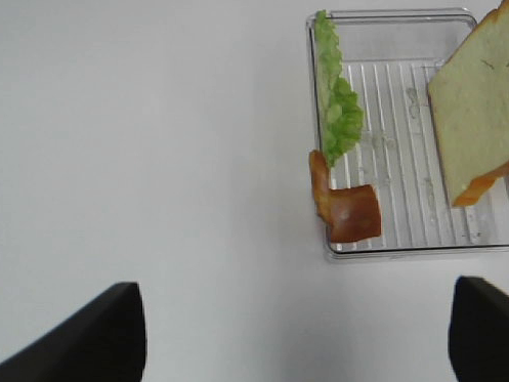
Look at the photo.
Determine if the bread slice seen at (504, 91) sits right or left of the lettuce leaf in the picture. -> right
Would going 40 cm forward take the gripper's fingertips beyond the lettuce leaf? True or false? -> true
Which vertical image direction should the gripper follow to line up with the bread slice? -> up
